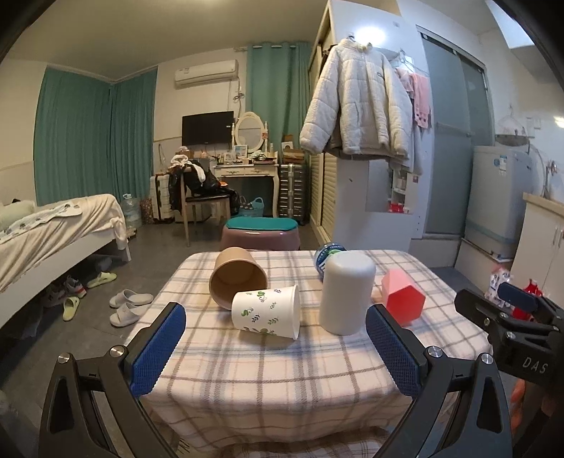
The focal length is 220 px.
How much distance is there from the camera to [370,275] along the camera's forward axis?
0.25 meters

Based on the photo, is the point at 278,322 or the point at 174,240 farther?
the point at 174,240

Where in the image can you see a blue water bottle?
(328,253)

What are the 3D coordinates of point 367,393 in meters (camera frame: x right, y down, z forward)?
(0.095, 0.177, 0.176)

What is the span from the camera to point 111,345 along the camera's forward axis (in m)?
0.69

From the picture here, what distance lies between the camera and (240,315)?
25.6 cm

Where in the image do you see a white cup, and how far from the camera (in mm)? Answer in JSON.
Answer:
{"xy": [347, 294], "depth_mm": 255}

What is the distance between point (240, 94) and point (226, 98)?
197 mm

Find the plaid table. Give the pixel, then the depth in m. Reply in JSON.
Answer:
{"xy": [268, 370], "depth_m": 0.214}

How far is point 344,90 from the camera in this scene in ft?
3.19

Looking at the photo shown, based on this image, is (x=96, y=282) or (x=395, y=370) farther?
(x=96, y=282)

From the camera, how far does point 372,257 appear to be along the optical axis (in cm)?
51.3

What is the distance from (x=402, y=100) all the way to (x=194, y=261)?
1.31m

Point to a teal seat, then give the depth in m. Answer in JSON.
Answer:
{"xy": [262, 223], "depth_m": 0.957}

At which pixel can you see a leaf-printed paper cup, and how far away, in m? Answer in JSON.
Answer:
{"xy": [267, 312], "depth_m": 0.247}

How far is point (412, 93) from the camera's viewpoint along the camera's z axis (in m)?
1.02

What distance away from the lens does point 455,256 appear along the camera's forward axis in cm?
148.2

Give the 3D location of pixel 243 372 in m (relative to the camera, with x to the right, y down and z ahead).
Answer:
(-0.043, 0.162, 0.209)

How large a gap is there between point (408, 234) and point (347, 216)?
20.19 inches

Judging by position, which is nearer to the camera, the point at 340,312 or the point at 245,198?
the point at 340,312

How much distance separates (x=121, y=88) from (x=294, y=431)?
14.431ft

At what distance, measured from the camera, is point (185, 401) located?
0.16 m

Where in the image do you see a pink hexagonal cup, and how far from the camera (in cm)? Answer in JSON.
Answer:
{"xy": [403, 295], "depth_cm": 26.9}
